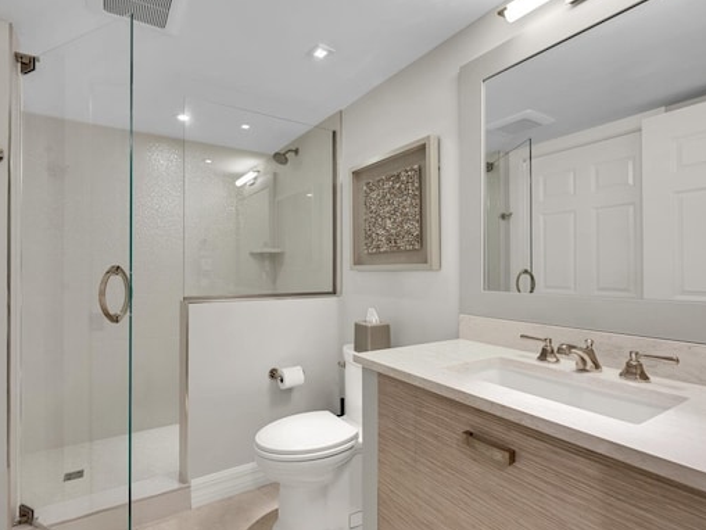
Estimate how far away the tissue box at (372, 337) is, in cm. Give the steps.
Endpoints: (353, 336), (390, 336)
Physical size ≈ 19.3 cm
Size in pixels = 390 - 353 = 37 px
Focal length ≈ 360 px
Depth = focal length · physical size / size in pixels = 360 · 19.3 / 37 = 187.8 cm
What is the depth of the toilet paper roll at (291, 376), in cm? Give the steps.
Endpoints: (278, 379), (304, 379)
Physical size ≈ 15.4 cm
Size in pixels = 304 - 278 = 26 px
Depth = focal length · physical size / size in pixels = 360 · 15.4 / 26 = 213.2 cm
